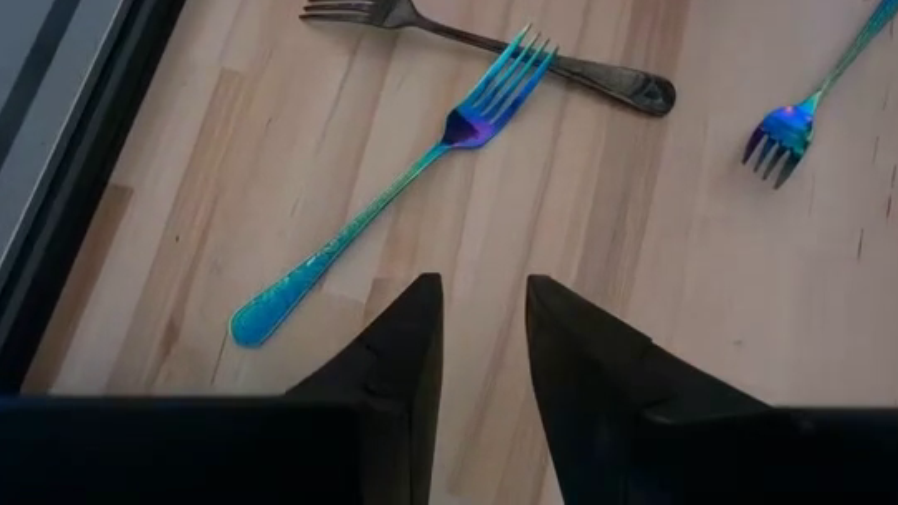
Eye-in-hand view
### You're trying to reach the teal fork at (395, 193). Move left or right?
left

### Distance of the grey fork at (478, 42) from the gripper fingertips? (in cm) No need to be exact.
20

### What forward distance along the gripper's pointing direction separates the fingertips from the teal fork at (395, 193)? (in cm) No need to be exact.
16

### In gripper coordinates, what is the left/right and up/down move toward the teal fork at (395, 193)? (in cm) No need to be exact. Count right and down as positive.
(-4, 3)

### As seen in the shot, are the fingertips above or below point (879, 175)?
below

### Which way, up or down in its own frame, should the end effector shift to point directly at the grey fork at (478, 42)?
up

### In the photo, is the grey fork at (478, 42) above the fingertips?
yes

